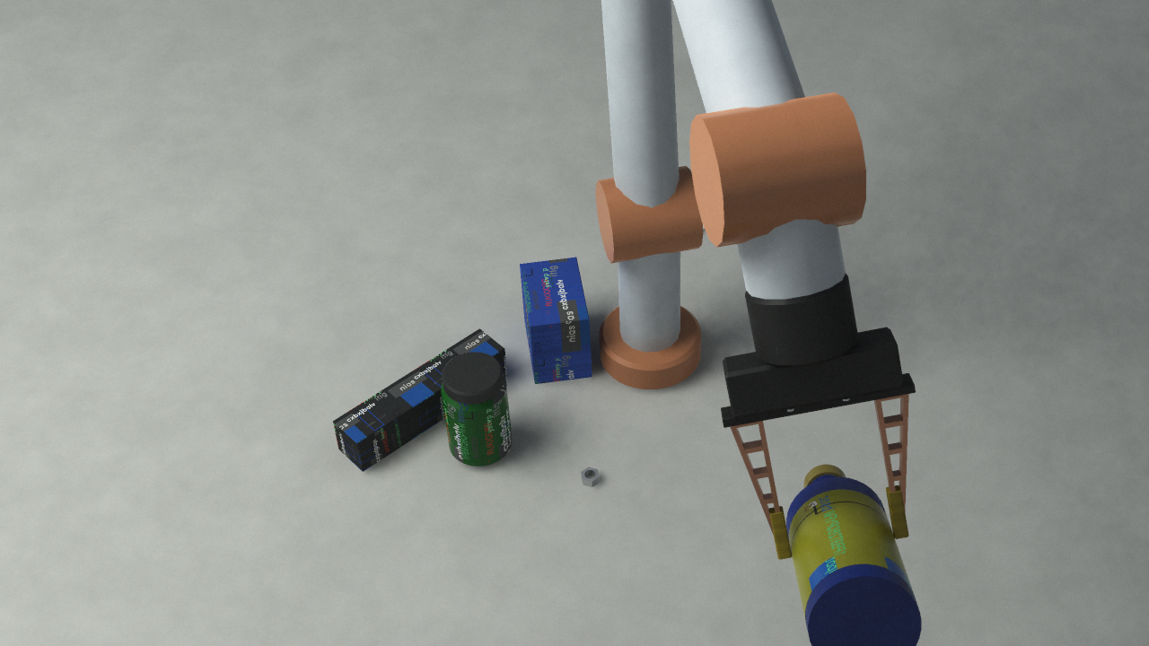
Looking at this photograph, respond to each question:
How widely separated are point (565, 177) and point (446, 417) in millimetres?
434

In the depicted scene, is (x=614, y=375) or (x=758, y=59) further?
(x=614, y=375)

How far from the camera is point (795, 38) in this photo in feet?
6.685

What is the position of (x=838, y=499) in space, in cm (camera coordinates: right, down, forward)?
(16.7, 11.1, 103.3)

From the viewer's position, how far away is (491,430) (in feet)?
4.993

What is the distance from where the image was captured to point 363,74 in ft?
6.631

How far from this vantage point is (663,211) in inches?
58.54

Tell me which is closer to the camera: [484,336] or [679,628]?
[679,628]

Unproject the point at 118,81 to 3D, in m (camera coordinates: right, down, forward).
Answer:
(-0.565, -0.300, 2.031)

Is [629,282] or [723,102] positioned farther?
[629,282]

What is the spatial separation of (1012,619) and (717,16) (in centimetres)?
67.2

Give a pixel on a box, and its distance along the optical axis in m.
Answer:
[556,320], 1.579 m

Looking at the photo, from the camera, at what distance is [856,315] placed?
5.526 ft

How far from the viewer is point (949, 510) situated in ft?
4.919

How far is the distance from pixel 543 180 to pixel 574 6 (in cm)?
35.0

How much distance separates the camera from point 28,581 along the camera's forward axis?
1484 millimetres

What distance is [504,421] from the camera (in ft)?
5.019

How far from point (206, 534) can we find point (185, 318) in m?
0.297
